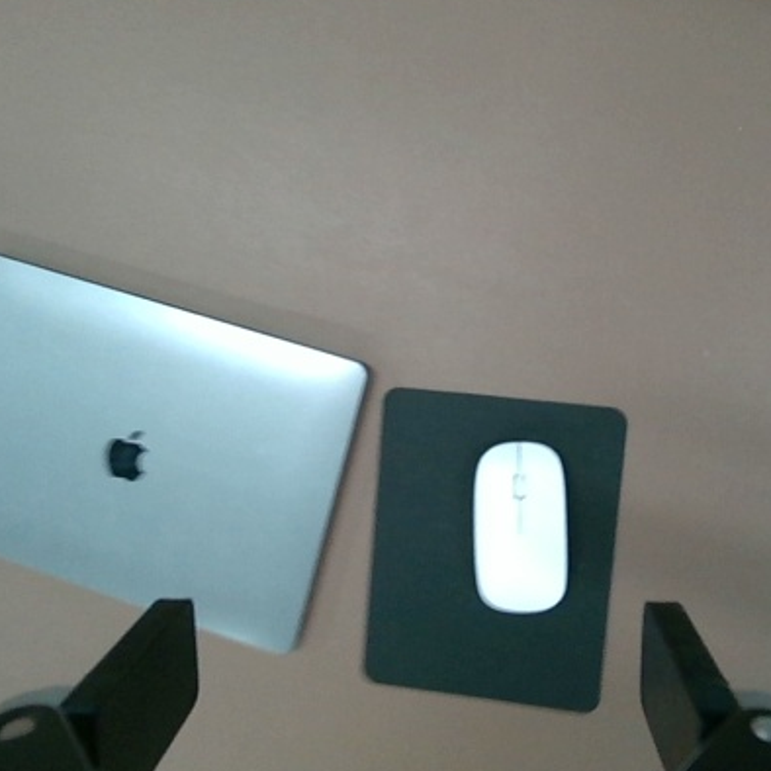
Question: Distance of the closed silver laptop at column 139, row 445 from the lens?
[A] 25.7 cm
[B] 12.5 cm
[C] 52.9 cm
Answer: C

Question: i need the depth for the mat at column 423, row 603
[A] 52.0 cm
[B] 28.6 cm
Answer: A

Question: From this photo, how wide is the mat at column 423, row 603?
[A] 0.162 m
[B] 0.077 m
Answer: A

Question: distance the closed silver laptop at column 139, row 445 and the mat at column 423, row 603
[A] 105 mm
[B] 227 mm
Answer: B

